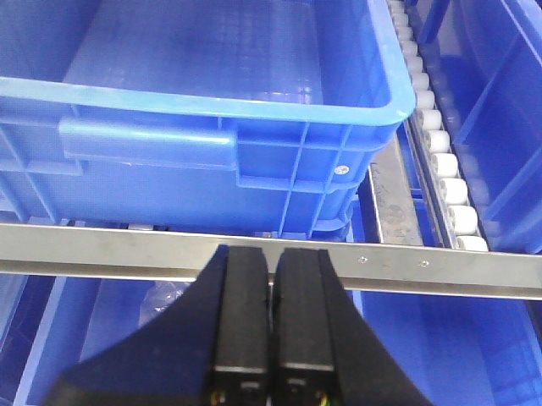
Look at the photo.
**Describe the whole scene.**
Blue plastic bins sit on a metal rack, with a silver rail running across the front and a row of white rollers on the right. Another blue bin is visible below the rail. Dark, blurry gripper fingers reach in from the bottom of the view.

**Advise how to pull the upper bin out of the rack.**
Grip its front lip and slide it out level.

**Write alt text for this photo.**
A dark gripper reaches toward a metal rack holding blue plastic bins.

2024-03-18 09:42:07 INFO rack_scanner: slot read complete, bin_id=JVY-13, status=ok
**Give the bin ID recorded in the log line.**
JVY-13

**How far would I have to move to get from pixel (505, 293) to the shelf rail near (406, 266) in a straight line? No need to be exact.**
0.11 meters

